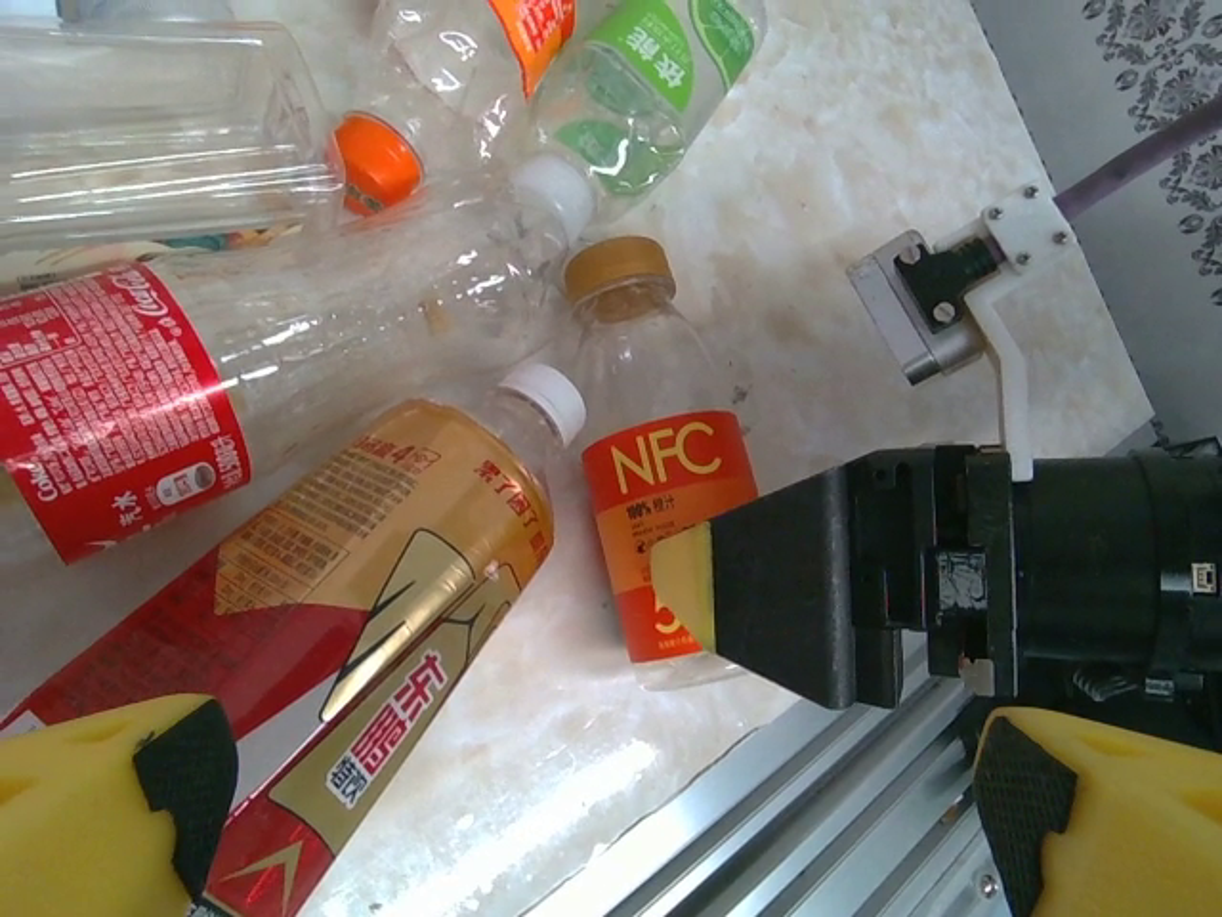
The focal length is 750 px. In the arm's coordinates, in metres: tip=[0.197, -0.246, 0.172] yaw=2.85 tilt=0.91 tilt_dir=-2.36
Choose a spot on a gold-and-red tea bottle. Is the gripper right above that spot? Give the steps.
Gold-and-red tea bottle: pixel (401, 612)
Where the gripper would land: (383, 722)
Offset right in the image ≈ 0.001 m
Offset up in the image ≈ 0.024 m
Image right, in the arm's axes = (cos(yaw), sin(yaw)) = (cos(2.85), sin(2.85)) = (-0.958, 0.287)
Image up, in the arm's axes = (-sin(yaw), cos(yaw)) = (-0.287, -0.958)
Move = offset right × image right + offset up × image up = 0.001 × (-0.958, 0.287) + 0.024 × (-0.287, -0.958) = (-0.008, -0.023) m
Goal = tip + move = (0.197, -0.246) + (-0.008, -0.023) = (0.189, -0.269) m
Length of the move = √((-0.008)² + (-0.023)²) = 0.024 m
Lined up (within 0.02 m)? 0.024 ≥ 0.02, so no
